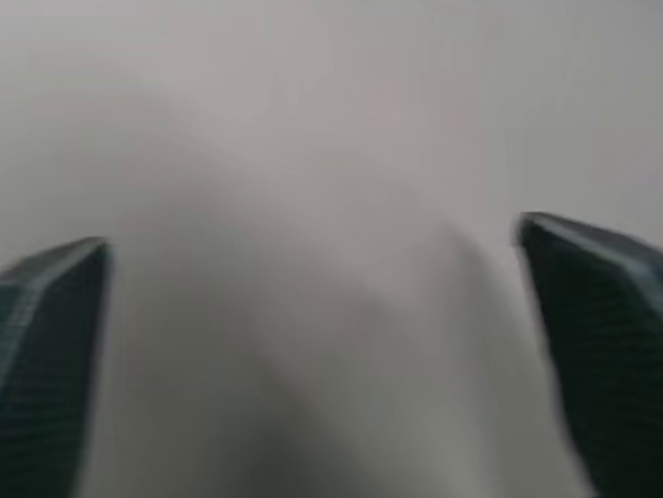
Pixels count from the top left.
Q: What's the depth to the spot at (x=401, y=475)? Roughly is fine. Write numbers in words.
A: Nine centimetres.
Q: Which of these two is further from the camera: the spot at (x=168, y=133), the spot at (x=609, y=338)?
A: The spot at (x=168, y=133).
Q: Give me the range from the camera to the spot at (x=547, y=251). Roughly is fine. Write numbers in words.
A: Ten centimetres.
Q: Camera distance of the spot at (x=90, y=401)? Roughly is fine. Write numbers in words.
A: Nine centimetres.
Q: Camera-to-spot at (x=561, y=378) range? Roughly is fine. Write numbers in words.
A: Ten centimetres.
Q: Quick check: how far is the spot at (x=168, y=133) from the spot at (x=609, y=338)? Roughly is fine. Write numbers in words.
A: Seven centimetres.
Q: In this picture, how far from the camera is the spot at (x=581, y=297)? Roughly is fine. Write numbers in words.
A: Nine centimetres.
